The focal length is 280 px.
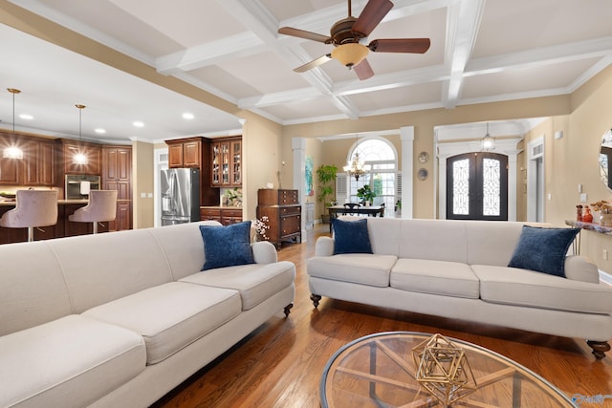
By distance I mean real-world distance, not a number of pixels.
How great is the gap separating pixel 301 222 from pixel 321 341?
4.39m

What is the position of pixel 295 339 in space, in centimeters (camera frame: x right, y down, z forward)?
(-8, 104, 216)

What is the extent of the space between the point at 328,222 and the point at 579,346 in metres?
7.95

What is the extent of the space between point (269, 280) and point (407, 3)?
2.53 m

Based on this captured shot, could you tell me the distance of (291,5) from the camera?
2.55 m

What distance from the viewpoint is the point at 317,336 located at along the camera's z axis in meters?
2.20

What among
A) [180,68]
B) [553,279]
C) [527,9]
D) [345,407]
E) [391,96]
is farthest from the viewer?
[391,96]

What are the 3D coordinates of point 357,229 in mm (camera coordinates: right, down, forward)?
(542, 273, 2996)

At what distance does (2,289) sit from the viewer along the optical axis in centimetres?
139

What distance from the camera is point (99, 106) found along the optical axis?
15.4ft

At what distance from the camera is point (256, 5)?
8.23ft

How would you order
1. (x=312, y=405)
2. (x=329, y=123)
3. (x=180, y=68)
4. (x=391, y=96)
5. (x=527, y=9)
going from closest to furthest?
(x=312, y=405), (x=527, y=9), (x=180, y=68), (x=391, y=96), (x=329, y=123)

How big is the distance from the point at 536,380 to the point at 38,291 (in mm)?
2411

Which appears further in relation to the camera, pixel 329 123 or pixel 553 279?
pixel 329 123

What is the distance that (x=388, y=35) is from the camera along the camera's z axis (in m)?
3.05

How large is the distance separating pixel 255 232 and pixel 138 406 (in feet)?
13.7

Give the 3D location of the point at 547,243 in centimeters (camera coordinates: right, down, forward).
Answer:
(191, 31, 223)

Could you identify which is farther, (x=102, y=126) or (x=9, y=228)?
(x=102, y=126)

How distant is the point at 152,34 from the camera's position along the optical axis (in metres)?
2.97

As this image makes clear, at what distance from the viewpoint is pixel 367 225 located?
3.12m

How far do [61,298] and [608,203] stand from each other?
5.32 metres

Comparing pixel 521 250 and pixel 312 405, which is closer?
pixel 312 405

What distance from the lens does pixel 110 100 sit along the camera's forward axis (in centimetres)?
441
